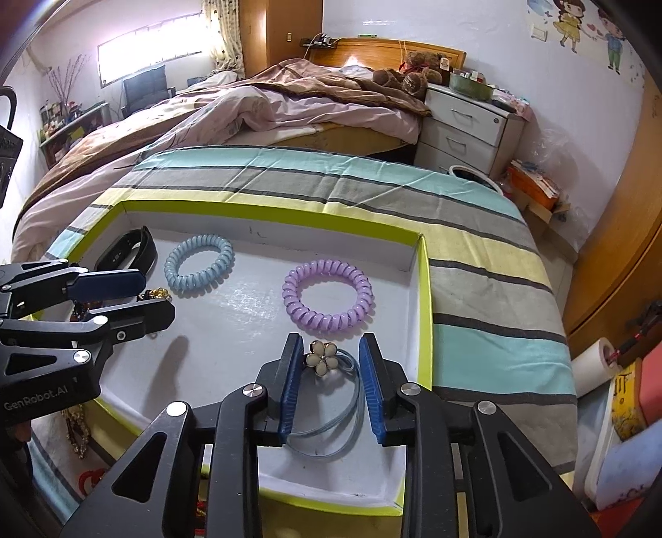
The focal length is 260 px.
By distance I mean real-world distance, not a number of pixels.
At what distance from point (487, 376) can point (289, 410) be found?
4.56 inches

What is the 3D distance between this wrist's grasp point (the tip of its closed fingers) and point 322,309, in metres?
0.026

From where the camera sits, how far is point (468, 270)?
17.6 centimetres

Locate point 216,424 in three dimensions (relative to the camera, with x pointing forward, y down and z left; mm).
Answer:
(62, 44, 34)

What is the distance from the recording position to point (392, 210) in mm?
222

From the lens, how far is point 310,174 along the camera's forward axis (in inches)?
10.26

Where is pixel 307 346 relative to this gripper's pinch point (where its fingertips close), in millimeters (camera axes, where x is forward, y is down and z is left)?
(4, 0, 13)

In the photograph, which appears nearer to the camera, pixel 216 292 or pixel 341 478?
pixel 341 478

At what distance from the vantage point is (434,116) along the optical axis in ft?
2.946

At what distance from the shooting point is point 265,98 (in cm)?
62.2

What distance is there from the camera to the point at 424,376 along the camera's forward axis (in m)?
0.096

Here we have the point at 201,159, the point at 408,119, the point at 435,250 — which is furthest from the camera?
the point at 408,119

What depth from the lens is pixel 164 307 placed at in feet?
0.386

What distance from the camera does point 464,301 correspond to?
0.516ft

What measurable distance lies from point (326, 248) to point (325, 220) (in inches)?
0.80

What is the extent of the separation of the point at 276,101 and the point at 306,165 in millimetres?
629

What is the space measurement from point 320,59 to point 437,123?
1.479 m

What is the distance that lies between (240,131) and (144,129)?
352 mm

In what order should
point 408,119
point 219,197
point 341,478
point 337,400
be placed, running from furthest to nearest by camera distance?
point 408,119, point 219,197, point 337,400, point 341,478

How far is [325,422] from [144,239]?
0.185 m

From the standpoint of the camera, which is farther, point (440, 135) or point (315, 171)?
point (440, 135)

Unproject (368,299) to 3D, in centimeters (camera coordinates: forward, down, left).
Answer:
(14.7, 1.3, -2.3)

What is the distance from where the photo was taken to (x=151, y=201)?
0.179m

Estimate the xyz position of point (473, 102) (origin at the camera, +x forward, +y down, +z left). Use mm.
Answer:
(717, -707, -581)

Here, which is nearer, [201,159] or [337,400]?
[337,400]

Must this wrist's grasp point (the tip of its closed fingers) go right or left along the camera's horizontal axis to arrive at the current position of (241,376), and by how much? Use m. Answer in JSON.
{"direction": "left", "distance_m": 0.047}

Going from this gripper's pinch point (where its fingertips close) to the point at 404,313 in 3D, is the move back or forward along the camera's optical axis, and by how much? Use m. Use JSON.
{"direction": "forward", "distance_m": 0.019}
